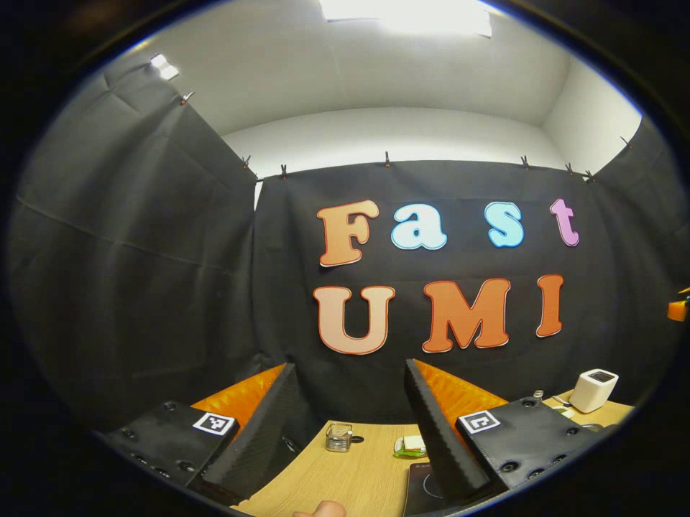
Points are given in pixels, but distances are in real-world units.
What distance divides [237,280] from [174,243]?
0.317 meters

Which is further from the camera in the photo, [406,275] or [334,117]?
[334,117]

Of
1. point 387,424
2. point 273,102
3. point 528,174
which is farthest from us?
point 273,102

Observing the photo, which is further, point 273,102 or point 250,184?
point 273,102

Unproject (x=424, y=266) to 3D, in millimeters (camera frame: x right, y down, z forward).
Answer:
(293, 34, 811)

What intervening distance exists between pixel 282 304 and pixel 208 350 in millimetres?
391

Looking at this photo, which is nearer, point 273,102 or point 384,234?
point 384,234

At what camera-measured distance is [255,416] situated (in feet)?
0.245

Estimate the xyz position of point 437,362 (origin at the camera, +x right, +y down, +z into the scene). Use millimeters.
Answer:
(332, 424, 699)

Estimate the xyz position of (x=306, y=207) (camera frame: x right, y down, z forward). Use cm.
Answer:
(-17.5, -26.2, 101.1)

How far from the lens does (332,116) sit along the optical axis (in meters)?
1.772

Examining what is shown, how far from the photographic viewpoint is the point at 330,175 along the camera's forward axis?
1.054 meters

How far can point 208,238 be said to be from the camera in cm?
67.5

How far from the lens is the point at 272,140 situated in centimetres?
180.7

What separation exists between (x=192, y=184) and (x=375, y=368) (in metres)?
0.973

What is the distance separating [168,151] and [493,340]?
1317mm

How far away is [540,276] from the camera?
26.84 inches

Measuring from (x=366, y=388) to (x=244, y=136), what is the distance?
2.587 meters

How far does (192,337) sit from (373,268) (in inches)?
26.71

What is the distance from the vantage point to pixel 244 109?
66.12 inches

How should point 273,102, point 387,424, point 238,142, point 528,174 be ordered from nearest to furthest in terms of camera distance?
point 387,424
point 528,174
point 273,102
point 238,142

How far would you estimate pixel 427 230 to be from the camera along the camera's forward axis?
0.853 metres

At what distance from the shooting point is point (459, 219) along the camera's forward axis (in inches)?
32.83
